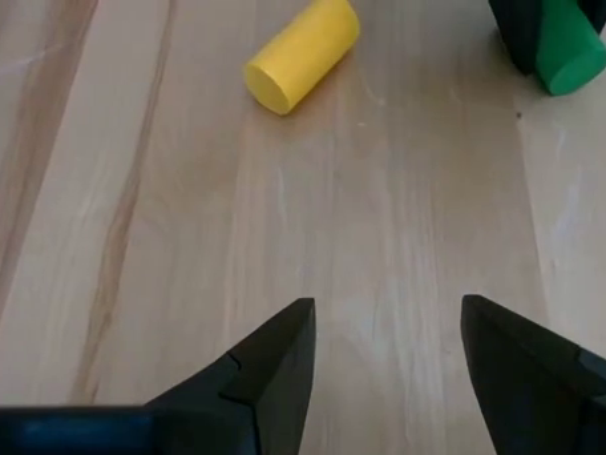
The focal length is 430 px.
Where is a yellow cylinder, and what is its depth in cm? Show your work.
Pixel: (308, 47)
Edges: (283, 31), (325, 73)
Apparent size = √((325 - 283)² + (73 - 31)²) = 59 px
Actual size ≈ 2.8 cm
Distance = focal length × actual size / apparent size = 430 × 2.8 / 59 = 20.4 cm
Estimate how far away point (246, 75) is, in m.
0.210
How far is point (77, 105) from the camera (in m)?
0.222
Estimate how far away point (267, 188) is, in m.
0.208
